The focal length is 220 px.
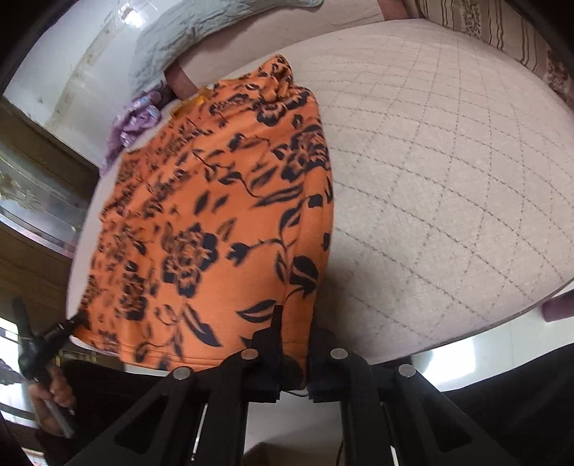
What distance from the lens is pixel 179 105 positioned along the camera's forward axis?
386 mm

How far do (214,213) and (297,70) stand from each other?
11.86 inches

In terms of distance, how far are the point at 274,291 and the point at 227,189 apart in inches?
4.53

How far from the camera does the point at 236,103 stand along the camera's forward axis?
25.2 centimetres

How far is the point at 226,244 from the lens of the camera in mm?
172

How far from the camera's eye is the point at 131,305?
18.8cm

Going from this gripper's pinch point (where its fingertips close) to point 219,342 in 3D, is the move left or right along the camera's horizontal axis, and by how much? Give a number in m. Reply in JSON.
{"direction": "left", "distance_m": 0.056}

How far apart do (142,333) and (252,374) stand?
18.1cm

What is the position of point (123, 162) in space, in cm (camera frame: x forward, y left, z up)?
(38.2, 39.9, 21.3)

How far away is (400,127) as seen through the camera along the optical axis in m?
0.16

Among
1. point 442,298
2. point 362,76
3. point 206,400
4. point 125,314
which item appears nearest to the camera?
point 206,400

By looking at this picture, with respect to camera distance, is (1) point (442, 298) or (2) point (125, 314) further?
(2) point (125, 314)

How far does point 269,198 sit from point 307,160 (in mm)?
42

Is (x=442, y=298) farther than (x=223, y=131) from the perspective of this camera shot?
No

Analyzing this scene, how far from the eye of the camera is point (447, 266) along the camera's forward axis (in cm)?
11.1

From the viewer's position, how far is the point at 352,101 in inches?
7.73

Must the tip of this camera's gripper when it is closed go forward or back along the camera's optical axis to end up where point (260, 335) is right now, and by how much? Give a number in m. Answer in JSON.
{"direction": "back", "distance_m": 0.036}

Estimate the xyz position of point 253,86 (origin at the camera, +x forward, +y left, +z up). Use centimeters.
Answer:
(27.0, 5.8, 25.8)

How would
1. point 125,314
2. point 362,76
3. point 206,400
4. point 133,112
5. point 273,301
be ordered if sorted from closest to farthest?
point 206,400 → point 273,301 → point 125,314 → point 362,76 → point 133,112

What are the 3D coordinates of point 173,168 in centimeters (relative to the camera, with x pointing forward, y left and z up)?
(26.5, 16.6, 11.8)

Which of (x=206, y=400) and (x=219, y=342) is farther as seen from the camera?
(x=219, y=342)

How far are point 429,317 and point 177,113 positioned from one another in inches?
22.57

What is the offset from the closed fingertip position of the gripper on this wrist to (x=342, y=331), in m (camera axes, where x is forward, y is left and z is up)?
(-0.002, -0.031, -0.012)

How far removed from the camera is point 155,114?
1.623 feet

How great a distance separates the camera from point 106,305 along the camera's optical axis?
246 millimetres

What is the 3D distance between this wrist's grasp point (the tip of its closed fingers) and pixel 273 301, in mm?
20

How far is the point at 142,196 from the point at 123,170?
0.18m
